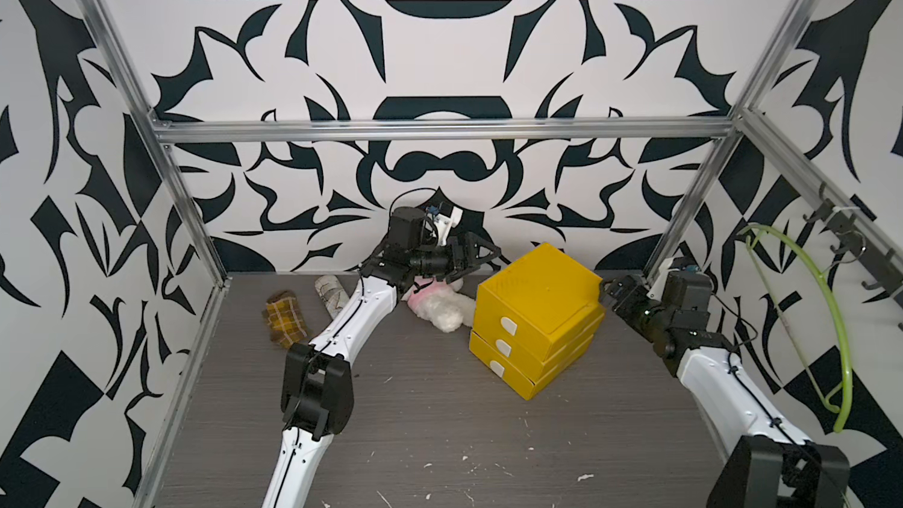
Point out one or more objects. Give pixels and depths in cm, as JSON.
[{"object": "green cable loop", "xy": [844, 408], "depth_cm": 67.5}]
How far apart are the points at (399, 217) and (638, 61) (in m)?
0.552
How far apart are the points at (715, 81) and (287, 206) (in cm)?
94.5
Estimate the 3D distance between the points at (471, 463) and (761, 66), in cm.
92.6
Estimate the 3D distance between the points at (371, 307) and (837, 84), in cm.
82.7
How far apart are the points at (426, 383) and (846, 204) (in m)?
0.785
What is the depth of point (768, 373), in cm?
87.1
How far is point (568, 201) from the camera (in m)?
1.110
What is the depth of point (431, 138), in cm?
98.2
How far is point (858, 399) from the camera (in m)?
0.673
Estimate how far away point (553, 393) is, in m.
1.008
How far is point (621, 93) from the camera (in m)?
0.908
